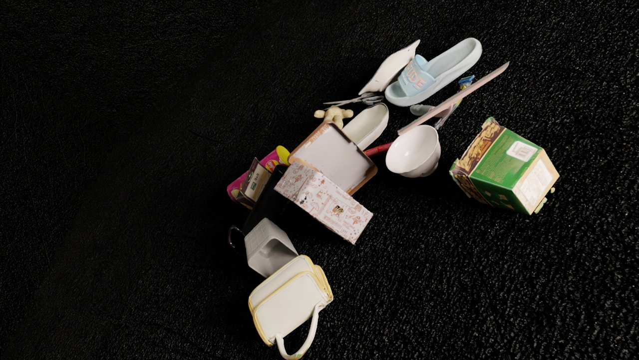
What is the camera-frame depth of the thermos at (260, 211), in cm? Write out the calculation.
Edge pixels: (287, 166), (228, 245)
Actual span across the line of sight ~ 24.2 cm
Span in the image = sqrt((287 - 228)**2 + (245 - 166)**2) = 99 px
Focal length ~ 460 px
Distance from the camera = focal length * actual span / span in the image = 460 * 24.2 / 99 = 112.4 cm
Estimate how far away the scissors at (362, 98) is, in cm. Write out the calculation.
Edge pixels: (323, 102), (382, 100)
Actual span across the line of sight ~ 15.3 cm
Span in the image = sqrt((382 - 323)**2 + (102 - 100)**2) = 59 px
Distance from the camera = focal length * actual span / span in the image = 460 * 15.3 / 59 = 119.3 cm
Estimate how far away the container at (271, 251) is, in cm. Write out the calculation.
Edge pixels: (254, 227), (282, 266)
Actual span across the line of sight ~ 11.3 cm
Span in the image = sqrt((282 - 254)**2 + (266 - 227)**2) = 48 px
Distance from the camera = focal length * actual span / span in the image = 460 * 11.3 / 48 = 108.3 cm
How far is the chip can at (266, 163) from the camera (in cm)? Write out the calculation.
Edge pixels: (281, 145), (234, 201)
Actual span across the line of sight ~ 21.4 cm
Span in the image = sqrt((281 - 234)**2 + (201 - 145)**2) = 73 px
Distance from the camera = focal length * actual span / span in the image = 460 * 21.4 / 73 = 134.8 cm
